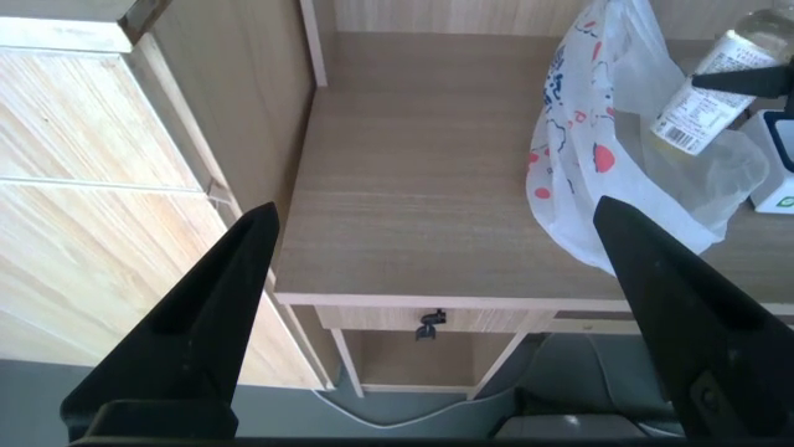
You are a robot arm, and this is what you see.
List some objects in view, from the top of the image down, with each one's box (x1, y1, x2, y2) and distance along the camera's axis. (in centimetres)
- white plastic bag: [526, 0, 768, 274], 46.9 cm
- wooden cabinet: [0, 0, 339, 389], 29.3 cm
- wooden cabinet: [275, 0, 794, 397], 45.4 cm
- black clip: [416, 309, 447, 341], 47.1 cm

